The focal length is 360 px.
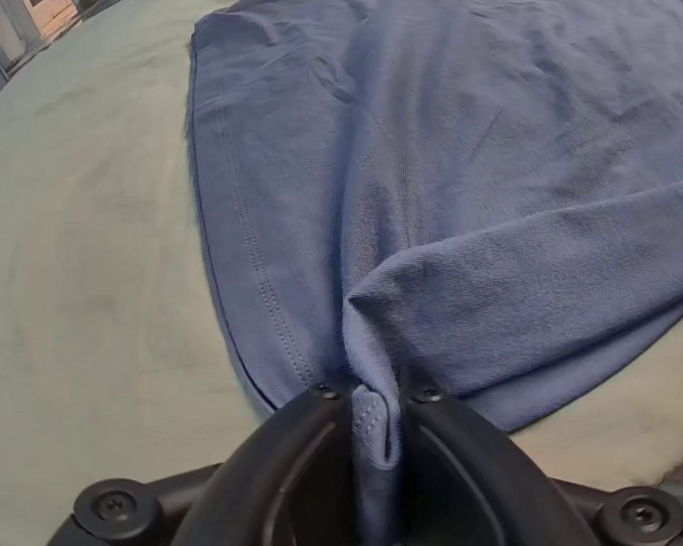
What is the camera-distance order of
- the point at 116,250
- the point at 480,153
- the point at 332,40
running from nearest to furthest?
1. the point at 480,153
2. the point at 116,250
3. the point at 332,40

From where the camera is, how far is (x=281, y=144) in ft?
0.55

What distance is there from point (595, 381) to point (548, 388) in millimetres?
17

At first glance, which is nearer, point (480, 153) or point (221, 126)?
point (480, 153)

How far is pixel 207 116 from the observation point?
7.77 inches

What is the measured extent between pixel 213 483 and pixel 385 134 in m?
0.14

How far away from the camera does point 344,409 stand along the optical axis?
9.1cm

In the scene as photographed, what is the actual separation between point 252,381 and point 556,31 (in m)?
0.28

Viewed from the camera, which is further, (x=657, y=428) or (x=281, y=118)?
(x=281, y=118)

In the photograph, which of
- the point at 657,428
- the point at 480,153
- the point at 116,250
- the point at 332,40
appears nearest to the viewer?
the point at 657,428

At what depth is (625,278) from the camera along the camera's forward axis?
0.10 metres

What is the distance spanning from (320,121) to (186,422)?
0.15 metres

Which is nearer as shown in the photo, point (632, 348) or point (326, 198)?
point (632, 348)

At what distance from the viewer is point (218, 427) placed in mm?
114

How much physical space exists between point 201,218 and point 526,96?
173 mm

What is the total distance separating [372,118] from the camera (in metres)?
0.16

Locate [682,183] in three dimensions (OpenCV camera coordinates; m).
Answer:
(0.143, -0.032, 0.099)

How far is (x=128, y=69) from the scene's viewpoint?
293mm

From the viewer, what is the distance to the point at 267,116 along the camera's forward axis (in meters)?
0.18

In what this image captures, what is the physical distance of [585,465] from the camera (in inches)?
3.16

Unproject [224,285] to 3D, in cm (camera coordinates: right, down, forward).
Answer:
(-4.7, 0.6, 13.9)

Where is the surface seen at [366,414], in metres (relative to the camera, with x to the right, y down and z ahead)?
(0.006, 0.039, 0.093)

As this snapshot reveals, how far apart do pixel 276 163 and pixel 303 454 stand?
0.422 ft
